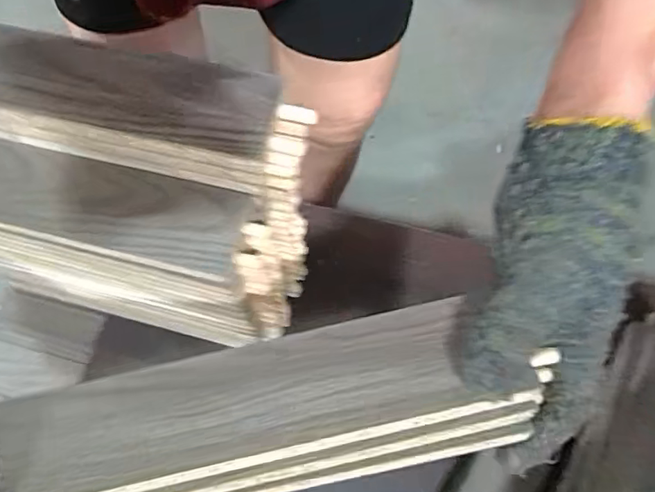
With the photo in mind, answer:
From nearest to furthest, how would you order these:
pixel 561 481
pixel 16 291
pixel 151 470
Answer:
1. pixel 151 470
2. pixel 561 481
3. pixel 16 291

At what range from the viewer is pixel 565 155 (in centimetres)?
25.4

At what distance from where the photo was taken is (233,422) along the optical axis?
232mm

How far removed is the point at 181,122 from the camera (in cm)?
28.3

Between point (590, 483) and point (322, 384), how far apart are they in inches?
13.93

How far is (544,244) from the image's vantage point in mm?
237

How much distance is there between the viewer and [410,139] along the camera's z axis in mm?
1665

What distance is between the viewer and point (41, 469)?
216 mm

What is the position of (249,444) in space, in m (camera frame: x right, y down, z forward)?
(-0.036, 0.089, 0.226)

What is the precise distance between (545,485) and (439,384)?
12.61 inches

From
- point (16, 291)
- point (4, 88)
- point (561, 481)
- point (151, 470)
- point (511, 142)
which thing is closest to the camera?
point (151, 470)

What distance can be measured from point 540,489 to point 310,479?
32.6 cm

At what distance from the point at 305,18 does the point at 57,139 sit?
13.50 inches

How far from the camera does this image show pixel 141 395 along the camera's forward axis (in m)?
0.241

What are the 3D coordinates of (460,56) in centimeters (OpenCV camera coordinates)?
(37.1, -54.2, 164.9)

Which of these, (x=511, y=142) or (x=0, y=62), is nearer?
(x=0, y=62)

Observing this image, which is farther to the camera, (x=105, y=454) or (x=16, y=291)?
(x=16, y=291)

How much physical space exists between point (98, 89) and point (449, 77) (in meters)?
1.498

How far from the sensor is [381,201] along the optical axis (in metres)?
1.665

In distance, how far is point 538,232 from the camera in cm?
24.1

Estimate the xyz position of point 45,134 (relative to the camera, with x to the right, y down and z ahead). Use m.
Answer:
(-0.173, -0.068, 0.307)

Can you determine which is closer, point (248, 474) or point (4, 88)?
point (248, 474)

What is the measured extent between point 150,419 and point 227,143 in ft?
0.485
